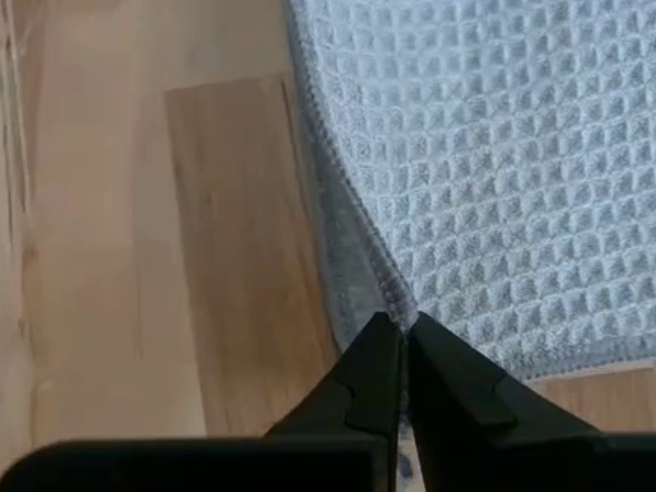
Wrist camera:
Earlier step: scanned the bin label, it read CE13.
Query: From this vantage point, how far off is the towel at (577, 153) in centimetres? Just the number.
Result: 13.6
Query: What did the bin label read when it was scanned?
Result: The bin label read CE13.
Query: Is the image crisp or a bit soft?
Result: A bit soft
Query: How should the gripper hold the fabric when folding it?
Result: Pinch the corner and lift gently
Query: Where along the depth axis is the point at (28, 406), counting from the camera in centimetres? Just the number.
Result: 14.7
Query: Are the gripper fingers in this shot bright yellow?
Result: No, the gripper fingers are black.
